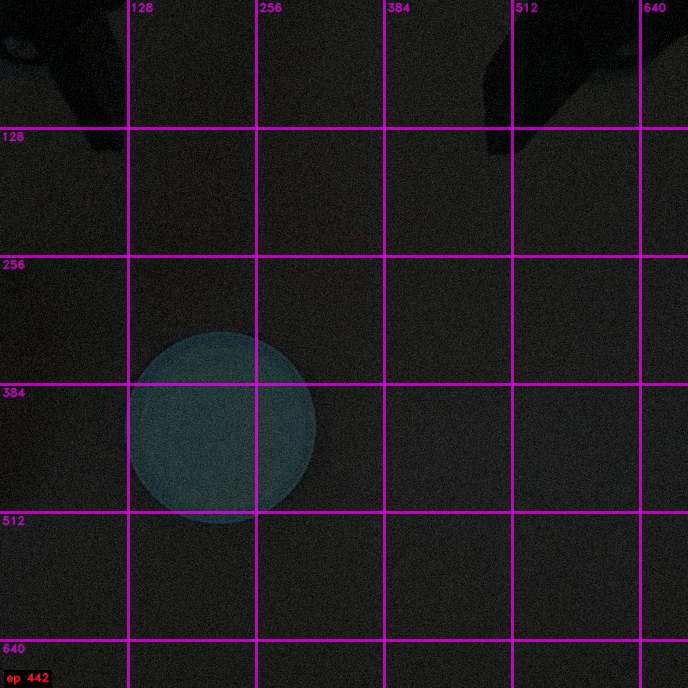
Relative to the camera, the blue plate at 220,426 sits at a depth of 61.3 centimetres.
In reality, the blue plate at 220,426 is 18.8 centimetres wide.
